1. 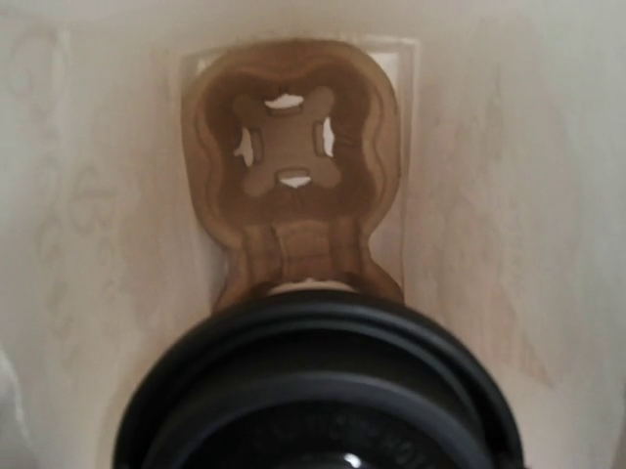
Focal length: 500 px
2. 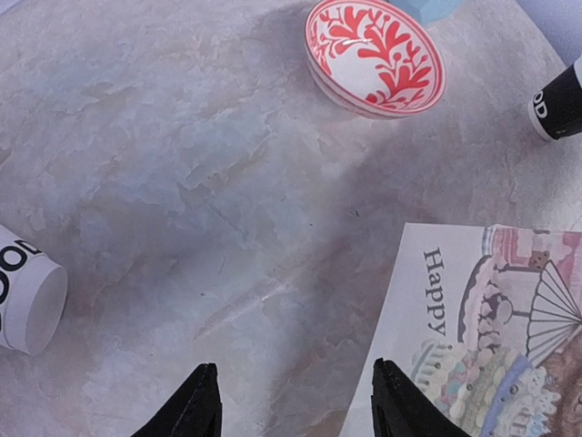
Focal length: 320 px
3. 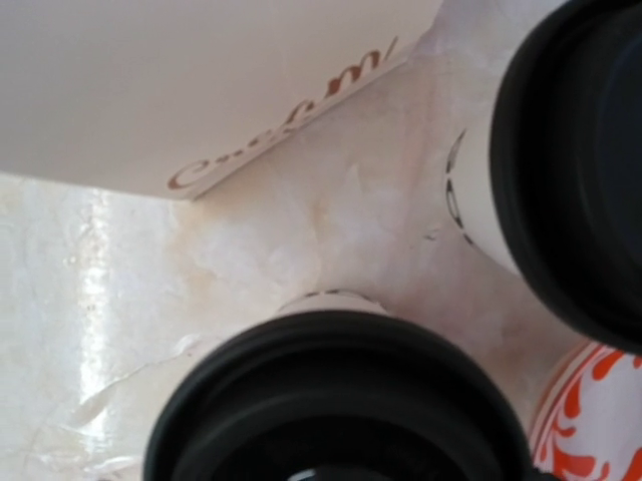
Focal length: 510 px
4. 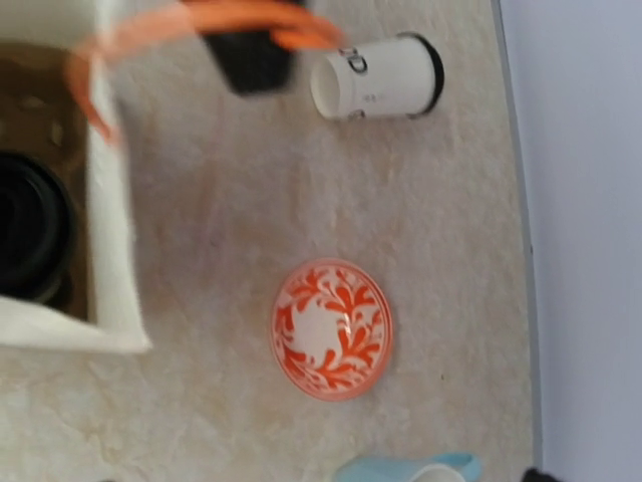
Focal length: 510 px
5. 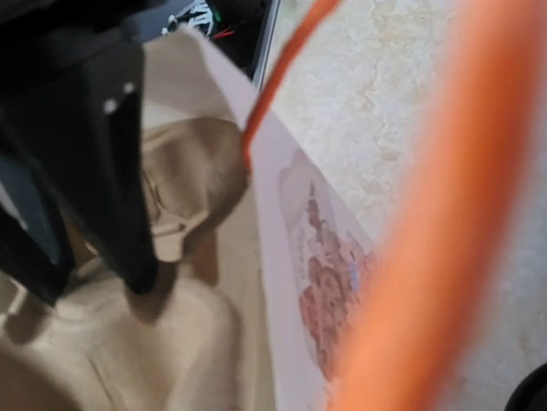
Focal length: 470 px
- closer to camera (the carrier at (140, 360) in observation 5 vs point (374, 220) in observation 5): The carrier at (140, 360) in observation 5
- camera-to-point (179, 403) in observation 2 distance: 68 millimeters
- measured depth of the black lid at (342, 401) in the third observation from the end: 87 millimeters
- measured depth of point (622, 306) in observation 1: 215 millimeters
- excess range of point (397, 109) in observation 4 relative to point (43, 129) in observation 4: 132 millimeters
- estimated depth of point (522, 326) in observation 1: 218 millimeters
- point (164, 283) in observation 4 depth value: 412 millimeters
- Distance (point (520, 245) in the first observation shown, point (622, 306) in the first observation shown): 60 millimeters
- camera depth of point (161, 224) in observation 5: 234 millimeters
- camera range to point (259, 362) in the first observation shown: 80 millimeters
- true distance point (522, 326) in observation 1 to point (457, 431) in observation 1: 158 millimeters
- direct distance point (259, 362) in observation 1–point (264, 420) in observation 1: 10 millimeters
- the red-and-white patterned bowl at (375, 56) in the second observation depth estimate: 251 millimeters
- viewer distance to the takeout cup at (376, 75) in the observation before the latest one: 472 millimeters
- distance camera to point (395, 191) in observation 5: 406 millimeters
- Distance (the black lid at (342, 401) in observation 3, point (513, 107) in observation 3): 66 millimeters
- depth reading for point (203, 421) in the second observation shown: 77 millimeters
